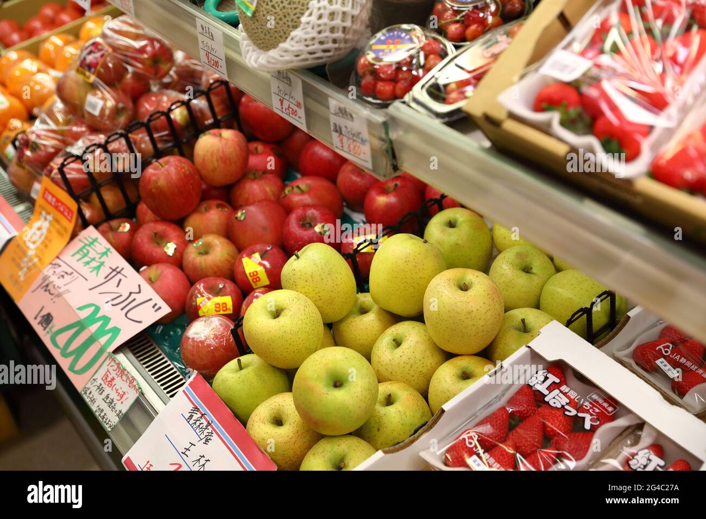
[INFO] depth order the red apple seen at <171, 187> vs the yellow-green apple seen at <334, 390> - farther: the red apple
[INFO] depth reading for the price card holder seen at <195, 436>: 1.041 meters
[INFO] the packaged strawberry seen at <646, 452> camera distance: 0.886 meters
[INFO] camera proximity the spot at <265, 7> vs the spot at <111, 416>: the spot at <265, 7>
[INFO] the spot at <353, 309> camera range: 1.196 meters
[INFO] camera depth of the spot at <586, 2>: 0.807 meters
